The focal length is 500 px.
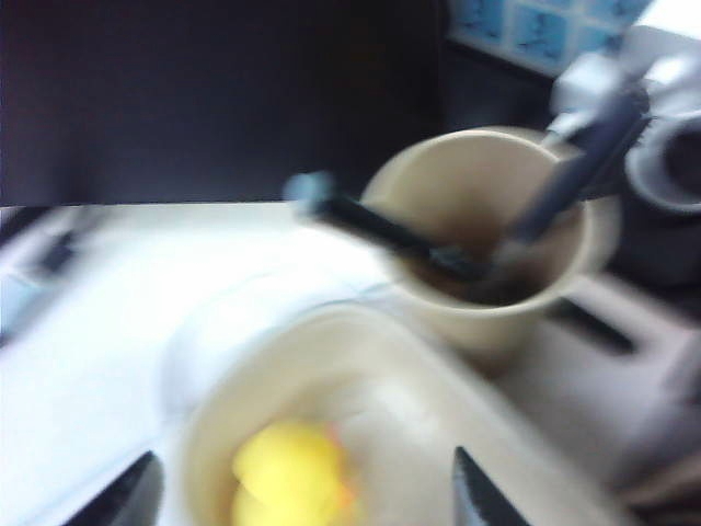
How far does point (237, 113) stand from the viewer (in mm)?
196

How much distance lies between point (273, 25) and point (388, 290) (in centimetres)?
14.2

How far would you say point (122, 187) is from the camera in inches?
10.40

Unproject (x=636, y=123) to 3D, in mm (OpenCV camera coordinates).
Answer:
(73, -36, 130)

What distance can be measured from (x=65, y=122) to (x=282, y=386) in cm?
14.9

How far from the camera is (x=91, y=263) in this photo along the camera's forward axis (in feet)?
1.032

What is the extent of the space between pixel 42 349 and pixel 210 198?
0.448ft

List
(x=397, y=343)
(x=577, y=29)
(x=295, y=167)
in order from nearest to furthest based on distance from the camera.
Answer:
1. (x=397, y=343)
2. (x=295, y=167)
3. (x=577, y=29)

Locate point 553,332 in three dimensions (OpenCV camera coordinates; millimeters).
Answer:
(90, 32, 228)

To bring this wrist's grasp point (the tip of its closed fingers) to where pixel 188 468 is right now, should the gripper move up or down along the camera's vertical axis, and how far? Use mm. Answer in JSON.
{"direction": "down", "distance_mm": 39}

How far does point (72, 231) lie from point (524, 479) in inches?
12.20

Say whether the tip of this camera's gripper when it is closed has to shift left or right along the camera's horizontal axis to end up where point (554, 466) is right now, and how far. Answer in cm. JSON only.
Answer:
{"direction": "right", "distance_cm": 7.1}

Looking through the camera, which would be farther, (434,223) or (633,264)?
(633,264)

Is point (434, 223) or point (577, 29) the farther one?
point (577, 29)

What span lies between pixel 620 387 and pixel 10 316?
1.078ft

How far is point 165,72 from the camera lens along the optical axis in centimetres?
18.3

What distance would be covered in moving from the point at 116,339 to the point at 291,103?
0.178m

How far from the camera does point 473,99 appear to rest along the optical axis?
308 millimetres

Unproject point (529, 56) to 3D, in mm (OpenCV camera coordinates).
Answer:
(104, -123, 301)

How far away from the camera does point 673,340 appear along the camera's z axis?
215mm

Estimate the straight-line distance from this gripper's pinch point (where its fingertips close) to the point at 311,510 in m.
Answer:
0.097

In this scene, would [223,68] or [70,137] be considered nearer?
[223,68]

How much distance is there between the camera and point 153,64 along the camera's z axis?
0.591 ft

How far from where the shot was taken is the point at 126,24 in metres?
0.166

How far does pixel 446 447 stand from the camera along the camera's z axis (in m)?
0.210

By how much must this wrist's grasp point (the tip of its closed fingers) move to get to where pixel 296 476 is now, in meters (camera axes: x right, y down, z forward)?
(-0.013, 0.040, 0.084)

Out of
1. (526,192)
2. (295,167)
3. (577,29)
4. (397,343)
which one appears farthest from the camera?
(577,29)
